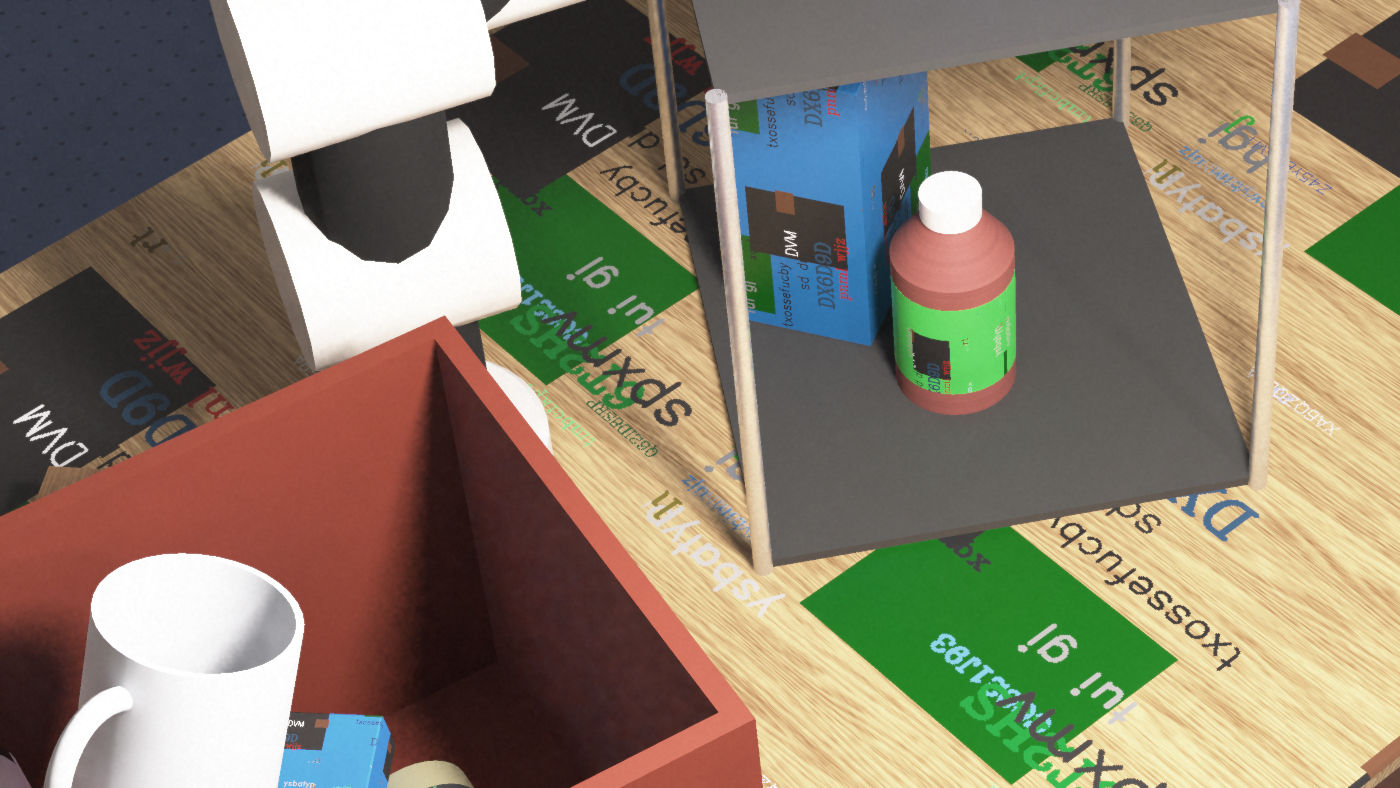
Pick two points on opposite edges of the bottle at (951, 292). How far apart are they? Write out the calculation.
True size ≈ 5.9 cm
Endpoints: (892, 294), (1014, 291)
Size in the image = √((1014 - 892)² + (294 - 291)²) = 122 px
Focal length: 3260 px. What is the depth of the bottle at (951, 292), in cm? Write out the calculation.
Distance = focal length × true size / size in the image = 3260 × 5.9 / 122 = 157.7 cm
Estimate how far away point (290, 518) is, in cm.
140.3
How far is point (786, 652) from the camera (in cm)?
153.1
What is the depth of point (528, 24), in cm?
186.4
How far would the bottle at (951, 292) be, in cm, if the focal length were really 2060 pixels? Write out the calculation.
Distance = focal length × true size / size in the image = 2060 × 5.9 / 122 = 99.6 cm
